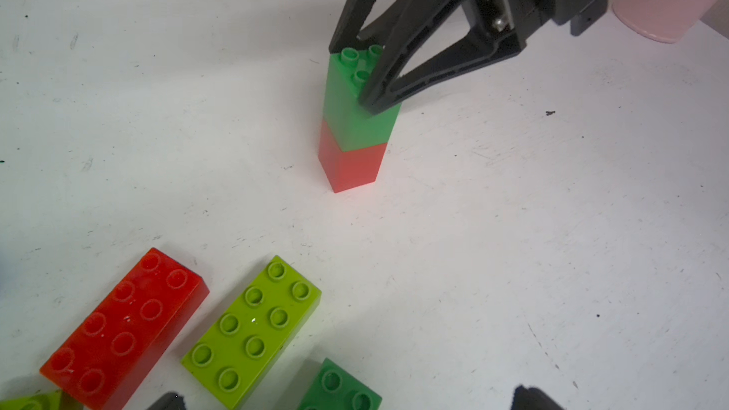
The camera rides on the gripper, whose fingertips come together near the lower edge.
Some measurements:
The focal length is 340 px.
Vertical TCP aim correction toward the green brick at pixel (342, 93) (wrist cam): up
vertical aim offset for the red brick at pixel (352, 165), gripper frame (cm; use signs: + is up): 2
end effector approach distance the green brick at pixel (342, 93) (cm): 12
